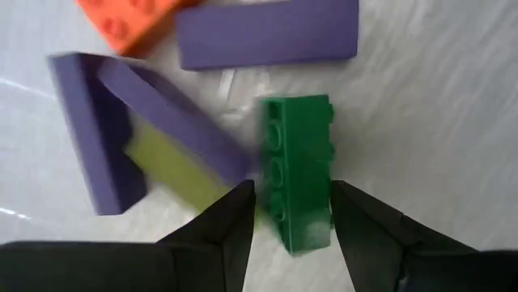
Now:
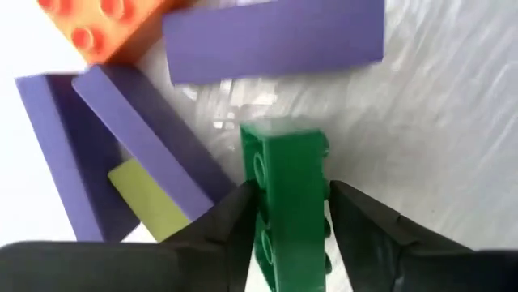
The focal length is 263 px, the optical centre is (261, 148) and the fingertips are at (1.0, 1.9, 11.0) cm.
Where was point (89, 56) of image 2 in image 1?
[114, 41]
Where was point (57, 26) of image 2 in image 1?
[88, 15]
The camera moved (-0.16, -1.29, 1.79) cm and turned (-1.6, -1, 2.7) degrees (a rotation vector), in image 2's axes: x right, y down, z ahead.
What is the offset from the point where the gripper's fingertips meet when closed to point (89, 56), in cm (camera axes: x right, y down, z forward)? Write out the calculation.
Same point in image 1: (114, 41)
Lens distortion: small
With the camera's turn undone = (114, 41) rotated by (1.6, 1, -2.7) degrees = (113, 40)
Disparity in x = 113 - 89 = 24 px
Pixels from centre = 113 - 261 = -148 px
Depth = (focal length × move right - pixels from centre × move ahead) / disparity = (263 × (-0.16) - (-148) × 1.79) / 24 = (-42.08 - (-264.92)) / 24 = 222.84 / 24 = 9.3 cm
Right of the camera = (x - centre x) × depth / focal length = (89 - 261) × 9.3 / 263 = -6.1 cm
Down from the camera = (y - centre y) × depth / focal length = (56 - 148) × 9.3 / 263 = -3.3 cm
Offset = (right, down, depth) - fingertips = (-6.1, -3.3, 9.3) - (1.0, 1.9, 11.0) = (-7.1, -5.2, -1.7) cm
Between the fingers? no
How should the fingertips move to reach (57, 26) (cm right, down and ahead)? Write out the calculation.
Same point in image 1: (88, 15)
Lens distortion: small
With the camera's turn undone = (88, 15) rotated by (1.6, 1, -2.7) degrees = (86, 16)
Disparity in x = 86 - 57 = 29 px
Pixels from centre = 86 - 261 = -175 px
Depth = (focal length × move right - pixels from centre × move ahead) / disparity = (263 × (-0.16) - (-175) × 1.79) / 29 = (-42.08 - (-313.25)) / 29 = 271.17 / 29 = 9.4 cm
Right of the camera ≈ -7.4 cm
Down from the camera ≈ -4.4 cm
Offset = (right, down, depth) - fingertips = (-7.4, -4.4, 9.4) - (1.0, 1.9, 11.0) = (-8.4, -6.3, -1.6) cm
Between the fingers? no
